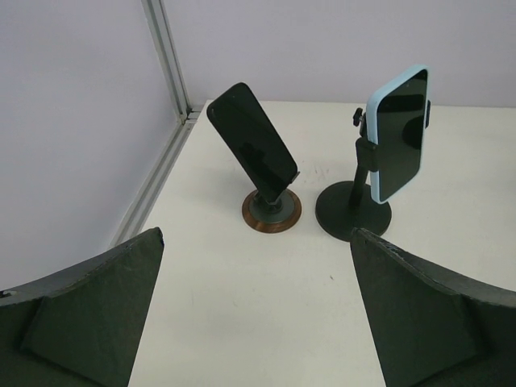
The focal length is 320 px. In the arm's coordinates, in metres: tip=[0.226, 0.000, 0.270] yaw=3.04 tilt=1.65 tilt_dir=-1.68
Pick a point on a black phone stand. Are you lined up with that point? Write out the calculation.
Black phone stand: at (347, 209)
Where the gripper would land if lowered straight down: (283, 382)
Gap right in the image ≈ 0.106 m
Gap up in the image ≈ 0.221 m
Image right, in the arm's axes = (cos(yaw), sin(yaw)) = (cos(3.04), sin(3.04)) = (-0.995, 0.101)
Image up, in the arm's axes = (-sin(yaw), cos(yaw)) = (-0.101, -0.995)
Move = gap right × image right + gap up × image up = 0.106 × (-0.995, 0.101) + 0.221 × (-0.101, -0.995) = (-0.128, -0.209) m
Goal = tip + move = (0.226, 0.000) + (-0.128, -0.209) = (0.098, -0.209) m
Length of the move = √((-0.128)² + (-0.209)²) = 0.245 m
Lined up (within 0.02 m)? 0.245 ≥ 0.02, so no
